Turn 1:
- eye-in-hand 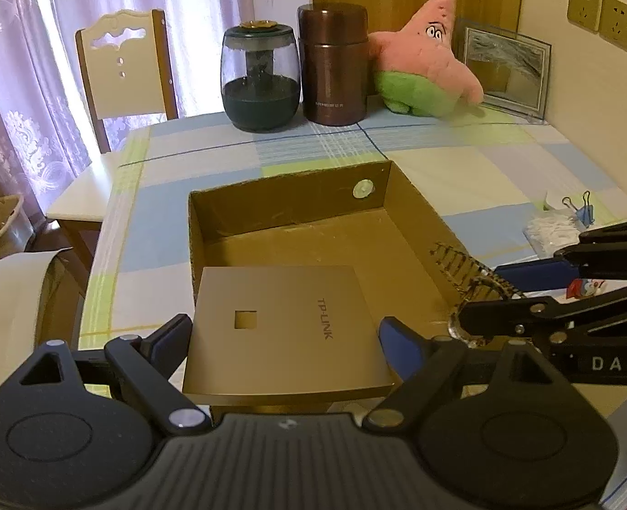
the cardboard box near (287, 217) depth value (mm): 352
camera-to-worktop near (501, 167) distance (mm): 453
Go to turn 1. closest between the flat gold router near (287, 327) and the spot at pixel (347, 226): flat gold router near (287, 327)
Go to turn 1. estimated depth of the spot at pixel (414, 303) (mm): 299
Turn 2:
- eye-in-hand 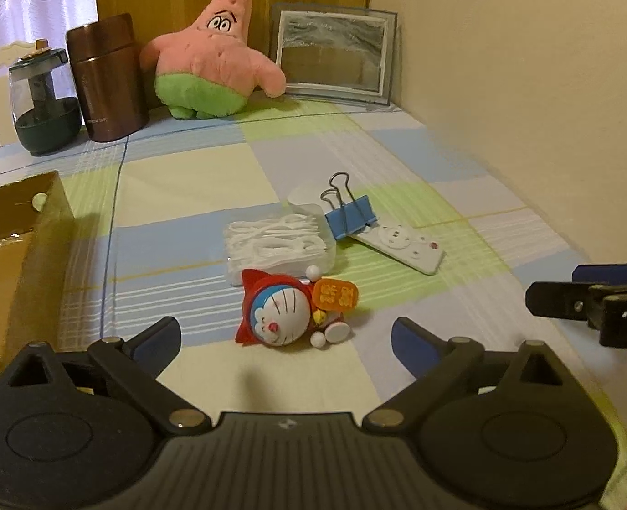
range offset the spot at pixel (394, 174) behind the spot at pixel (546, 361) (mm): 311
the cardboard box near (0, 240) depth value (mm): 256
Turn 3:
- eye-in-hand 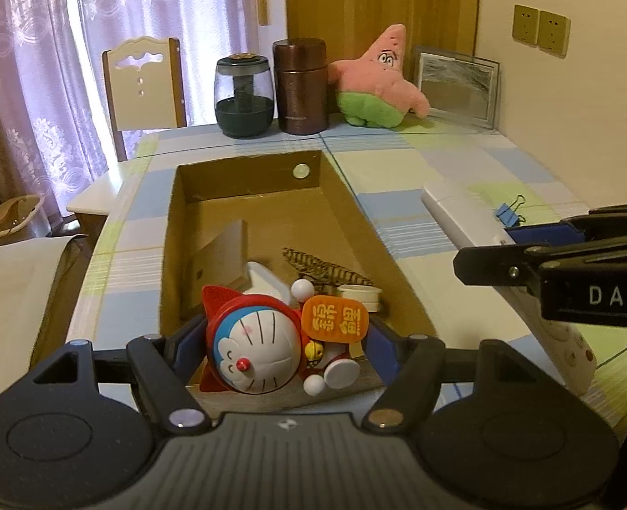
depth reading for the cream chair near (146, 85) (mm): 1089
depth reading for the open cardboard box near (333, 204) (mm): 466
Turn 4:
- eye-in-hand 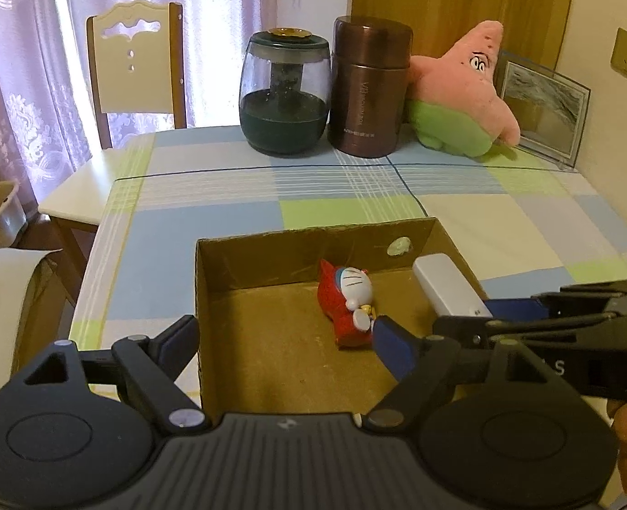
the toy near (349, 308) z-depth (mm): 249
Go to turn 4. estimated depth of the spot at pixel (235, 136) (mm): 482
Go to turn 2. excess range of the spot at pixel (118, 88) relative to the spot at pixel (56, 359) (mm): 329
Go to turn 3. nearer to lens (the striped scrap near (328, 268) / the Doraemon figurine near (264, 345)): Doraemon figurine
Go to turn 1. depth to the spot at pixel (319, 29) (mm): 414
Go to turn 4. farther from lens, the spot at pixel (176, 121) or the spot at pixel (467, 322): spot at pixel (176, 121)
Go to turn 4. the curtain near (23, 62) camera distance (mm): 812
